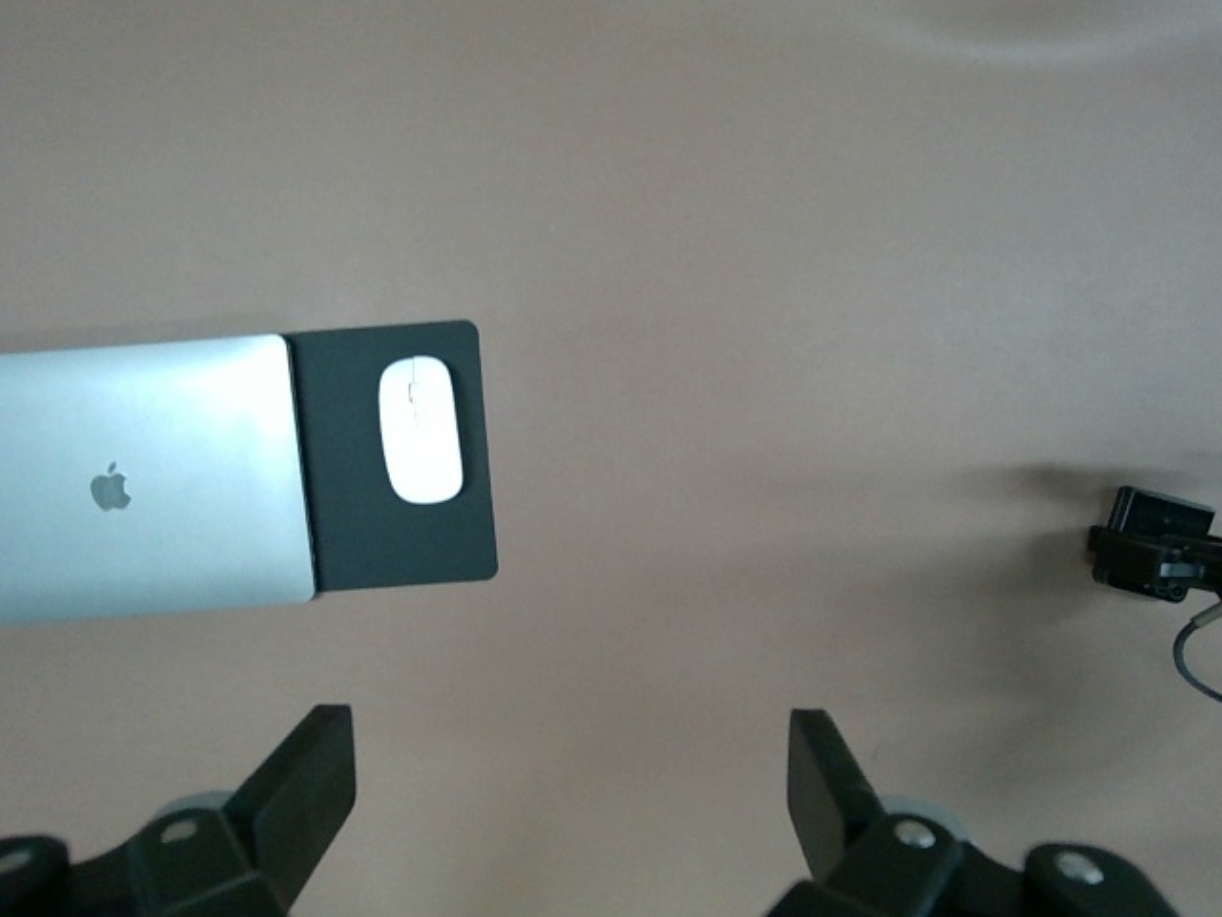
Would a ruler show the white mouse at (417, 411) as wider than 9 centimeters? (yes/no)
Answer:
No
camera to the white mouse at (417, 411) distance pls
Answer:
57.5 centimeters
